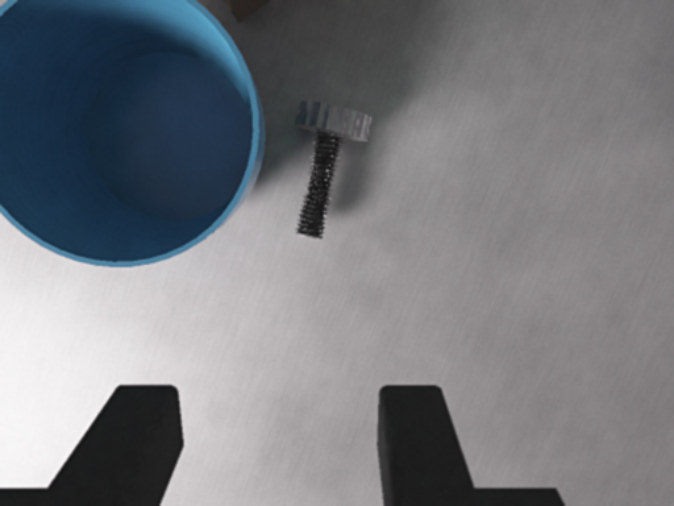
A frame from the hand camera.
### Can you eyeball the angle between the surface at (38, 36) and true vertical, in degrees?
approximately 2°

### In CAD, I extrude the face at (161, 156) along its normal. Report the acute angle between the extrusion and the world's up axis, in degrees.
approximately 0°

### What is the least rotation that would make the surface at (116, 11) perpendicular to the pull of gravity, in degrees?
approximately 86°

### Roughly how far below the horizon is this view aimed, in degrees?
approximately 81°

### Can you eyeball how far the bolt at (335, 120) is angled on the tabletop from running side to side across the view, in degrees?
approximately 78°

